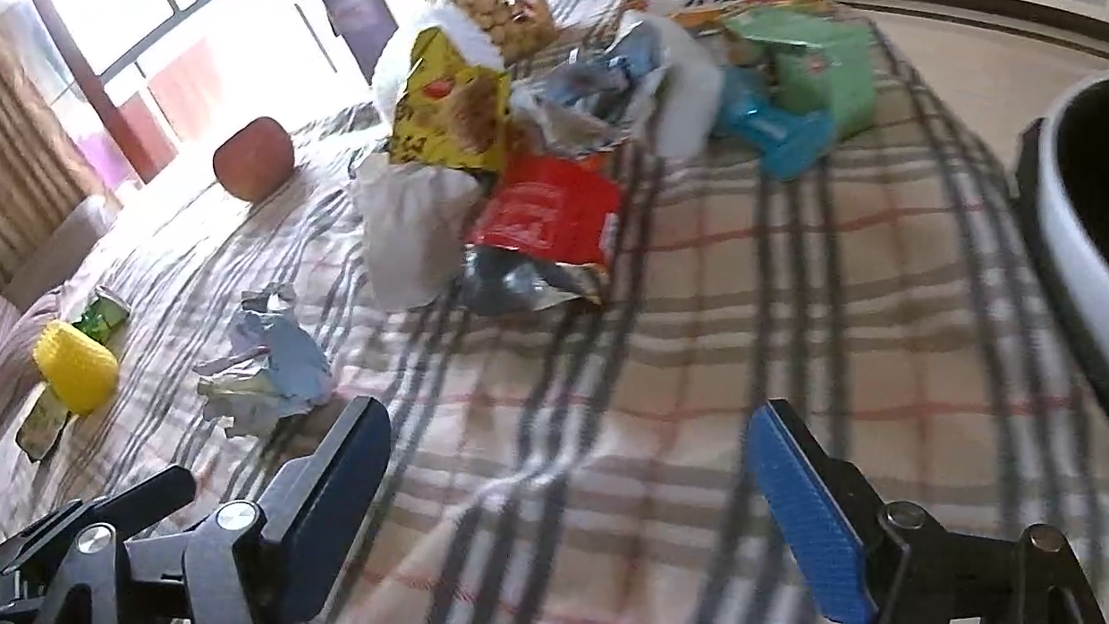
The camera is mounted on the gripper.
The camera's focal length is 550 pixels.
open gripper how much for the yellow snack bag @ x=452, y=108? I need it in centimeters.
Approx. 4.6cm
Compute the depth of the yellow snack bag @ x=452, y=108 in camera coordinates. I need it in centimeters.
Approx. 21.9cm
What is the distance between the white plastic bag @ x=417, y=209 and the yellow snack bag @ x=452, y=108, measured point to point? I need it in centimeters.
Approx. 4.8cm
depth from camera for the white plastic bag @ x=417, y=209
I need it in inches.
Approx. 9.4in
